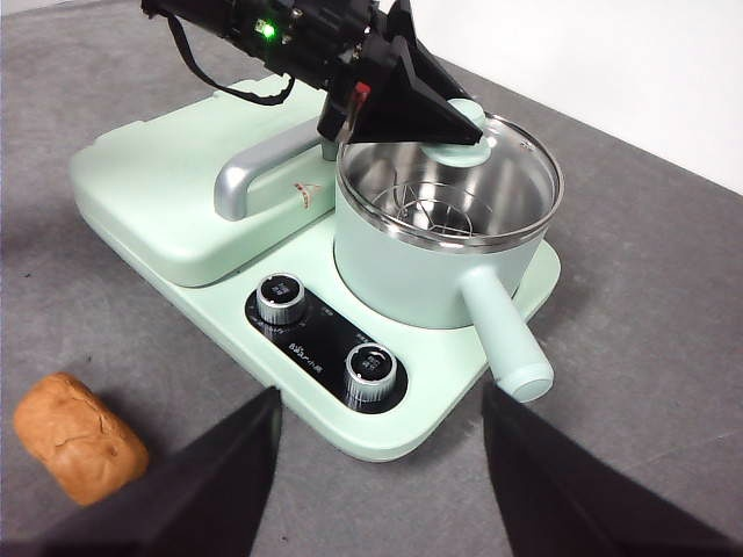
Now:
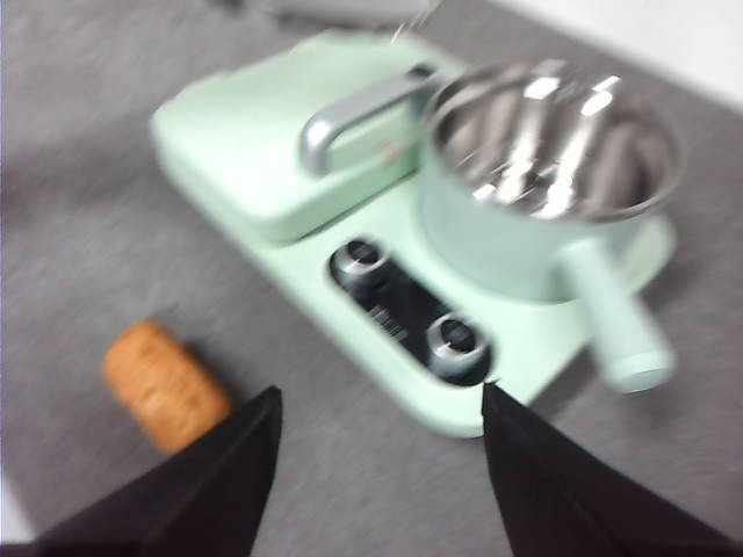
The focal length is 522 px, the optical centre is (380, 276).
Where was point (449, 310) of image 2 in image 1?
[361, 342]
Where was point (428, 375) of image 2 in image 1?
[346, 405]
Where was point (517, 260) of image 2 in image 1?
[424, 290]
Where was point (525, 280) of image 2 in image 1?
[434, 308]
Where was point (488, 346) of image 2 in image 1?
[398, 373]
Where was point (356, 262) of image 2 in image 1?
[275, 300]
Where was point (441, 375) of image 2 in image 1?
[358, 404]
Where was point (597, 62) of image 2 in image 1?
[500, 105]
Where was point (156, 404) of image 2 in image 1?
[71, 455]
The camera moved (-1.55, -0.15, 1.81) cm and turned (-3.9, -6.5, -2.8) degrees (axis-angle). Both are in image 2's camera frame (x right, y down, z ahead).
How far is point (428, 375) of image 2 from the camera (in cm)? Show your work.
In image 1: (346, 405)
Lens distortion: small
With the camera's turn undone = (346, 405) rotated by (3.9, 6.5, 2.8) degrees = (400, 367)
Disparity in x = 400 - 428 = -28 px
Pixels from centre = 400 - 380 = 20 px
Depth = (focal length * move right - pixels from centre * move ahead) / disparity = (522 * (-1.55) - 20 * 1.81) / (-28) = (-809.1 - 36.2) / (-28) = -845.3 / (-28) = 30.2 cm
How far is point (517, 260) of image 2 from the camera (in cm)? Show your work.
In image 1: (424, 290)
Lens distortion: small
With the camera's turn undone = (424, 290) rotated by (3.9, 6.5, 2.8) degrees = (485, 258)
Disparity in x = 485 - 517 = -32 px
Pixels from centre = 485 - 380 = 105 px
Depth = (focal length * move right - pixels from centre * move ahead) / disparity = (522 * (-1.55) - 105 * 1.81) / (-32) = (-809.1 - 190.05) / (-32) = -999.15 / (-32) = 31.2 cm
